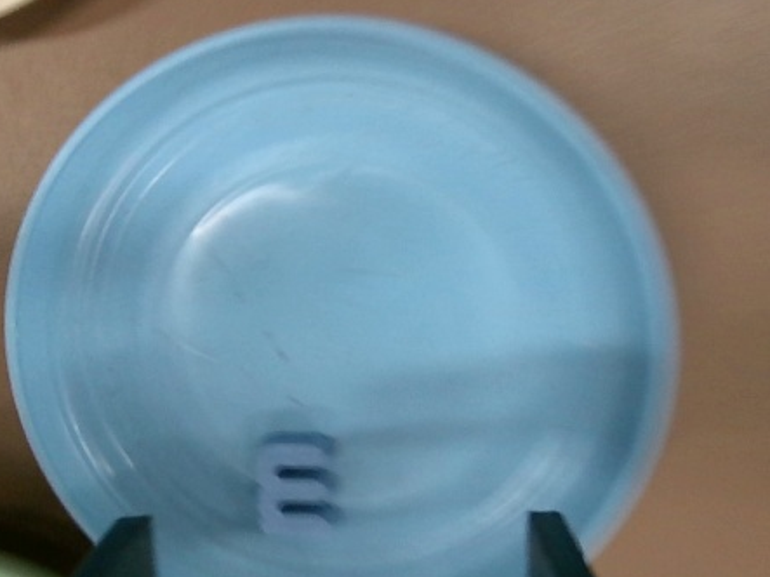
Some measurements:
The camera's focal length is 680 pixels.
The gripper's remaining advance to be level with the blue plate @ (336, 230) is 0.058 m.
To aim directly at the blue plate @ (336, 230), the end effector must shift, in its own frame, up.
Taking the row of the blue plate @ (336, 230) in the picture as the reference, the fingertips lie below it.
